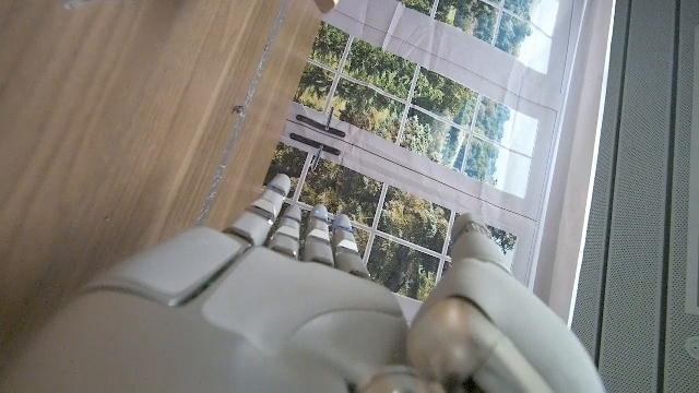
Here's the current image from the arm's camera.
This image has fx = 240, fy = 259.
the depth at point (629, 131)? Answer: 1.26 meters.
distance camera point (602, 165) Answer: 1.25 meters.
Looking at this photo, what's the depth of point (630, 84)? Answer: 1.32 meters.
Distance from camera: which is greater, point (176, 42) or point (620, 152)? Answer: Point (620, 152).
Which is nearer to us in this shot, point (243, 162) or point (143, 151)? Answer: Point (143, 151).
